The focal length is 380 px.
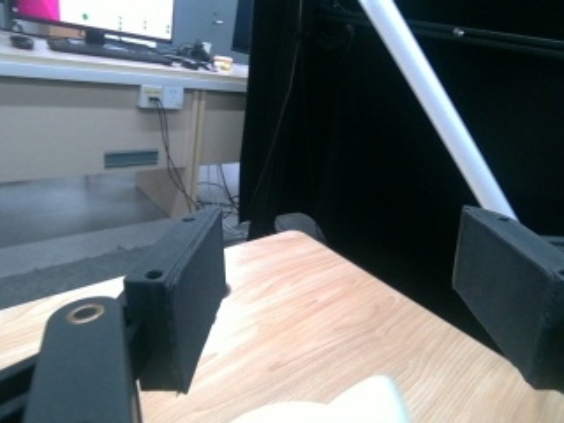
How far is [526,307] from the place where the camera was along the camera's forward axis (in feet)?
0.23

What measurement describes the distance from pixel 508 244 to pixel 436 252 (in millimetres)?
1355

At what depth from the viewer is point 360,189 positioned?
1.56 m

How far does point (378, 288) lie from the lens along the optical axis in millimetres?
613

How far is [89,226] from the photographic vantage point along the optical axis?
174.4 centimetres

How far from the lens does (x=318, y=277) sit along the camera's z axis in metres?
0.61

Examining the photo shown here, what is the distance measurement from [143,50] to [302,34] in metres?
0.79

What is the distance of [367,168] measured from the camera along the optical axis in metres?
1.51

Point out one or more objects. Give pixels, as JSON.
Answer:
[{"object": "rod", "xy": [439, 106]}]

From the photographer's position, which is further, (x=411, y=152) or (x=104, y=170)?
(x=104, y=170)

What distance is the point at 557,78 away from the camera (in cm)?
95.4

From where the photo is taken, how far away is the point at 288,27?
4.688ft

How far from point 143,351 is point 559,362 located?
0.250 ft

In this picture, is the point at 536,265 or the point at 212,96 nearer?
the point at 536,265

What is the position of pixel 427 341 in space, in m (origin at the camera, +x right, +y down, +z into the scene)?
(0.201, 0.179, 0.517)

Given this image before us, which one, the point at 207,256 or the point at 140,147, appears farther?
the point at 140,147

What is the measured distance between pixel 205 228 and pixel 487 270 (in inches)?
2.61

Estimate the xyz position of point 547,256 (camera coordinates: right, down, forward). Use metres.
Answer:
(0.051, 0.009, 0.071)
